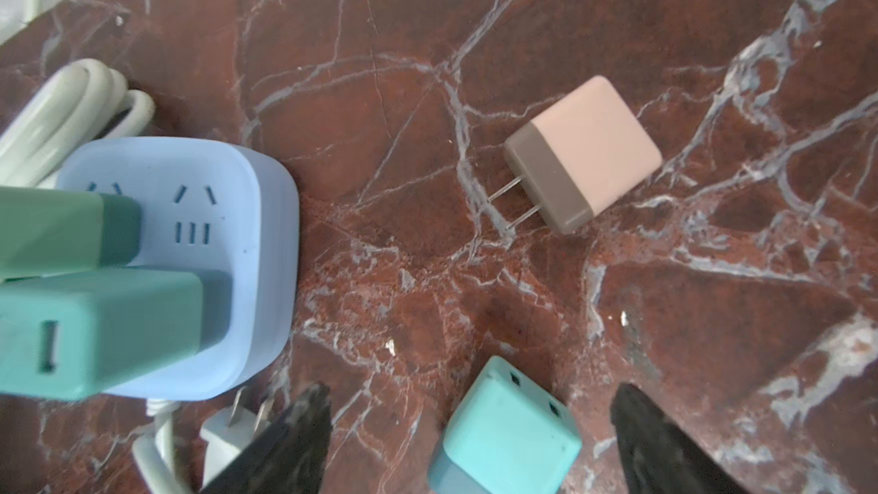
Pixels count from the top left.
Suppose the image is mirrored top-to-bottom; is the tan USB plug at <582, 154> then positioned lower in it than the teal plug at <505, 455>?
yes
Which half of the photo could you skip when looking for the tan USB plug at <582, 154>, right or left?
left
